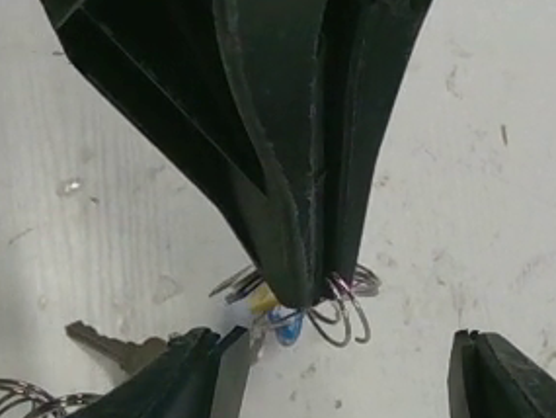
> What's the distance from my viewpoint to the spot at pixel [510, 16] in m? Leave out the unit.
0.500
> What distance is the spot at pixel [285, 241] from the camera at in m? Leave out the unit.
0.172
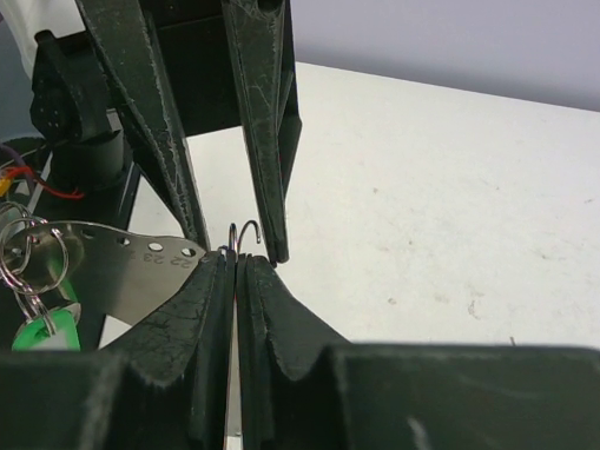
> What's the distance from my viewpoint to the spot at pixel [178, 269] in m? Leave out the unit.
0.147
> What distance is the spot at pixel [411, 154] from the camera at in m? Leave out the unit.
0.613
